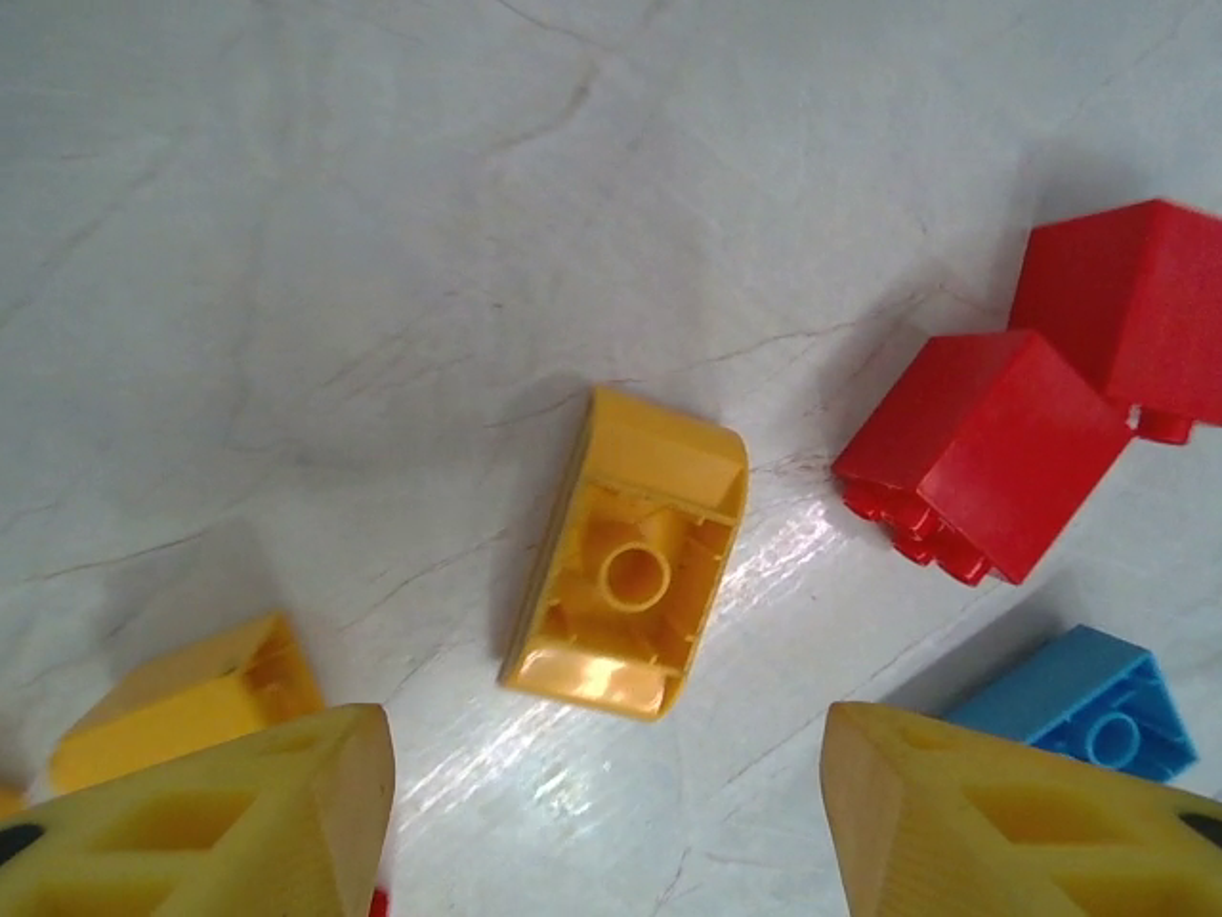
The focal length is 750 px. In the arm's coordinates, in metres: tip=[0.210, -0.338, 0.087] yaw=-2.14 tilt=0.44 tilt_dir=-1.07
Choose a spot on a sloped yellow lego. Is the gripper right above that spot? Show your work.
Sloped yellow lego: pixel (652, 501)
Where the gripper would land: (550, 639)
Offset right in the image ≈ 0.020 m
Offset up in the image ≈ 0.024 m
Image right, in the arm's axes = (cos(yaw), sin(yaw)) = (cos(-2.14), sin(-2.14)) = (-0.539, -0.842)
Image up, in the arm's axes = (-sin(yaw), cos(yaw)) = (0.842, -0.539)
Move = offset right * image right + offset up * image up = 0.020 * (-0.539, -0.842) + 0.024 * (0.842, -0.539) = (0.009, -0.030) m
New position = tip + move = (0.210, -0.338) + (0.009, -0.030) = (0.219, -0.368) m
Length of the move = sqrt(0.009^2 + (-0.030)^2) = 0.031 m
Lined up (within 0.02 m)? 0.031 >= 0.02, so no
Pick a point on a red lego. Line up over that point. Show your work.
Red lego: pixel (990, 440)
Where the gripper would land: (550, 639)
Offset right in the image ≈ 0.081 m
Offset up in the image ≈ 0.035 m
Image right, in the arm's axes = (cos(yaw), sin(yaw)) = (cos(-2.14), sin(-2.14)) = (-0.539, -0.842)
Image up, in the arm's axes = (-sin(yaw), cos(yaw)) = (0.842, -0.539)
Move = offset right * image right + offset up * image up = 0.081 * (-0.539, -0.842) + 0.035 * (0.842, -0.539) = (-0.014, -0.087) m
New position = tip + move = (0.210, -0.338) + (-0.014, -0.087) = (0.196, -0.425) m
Length of the move = sqrt((-0.014)^2 + (-0.087)^2) = 0.088 m
Lined up before moving (within 0.02 m)? 0.088 >= 0.02, so no
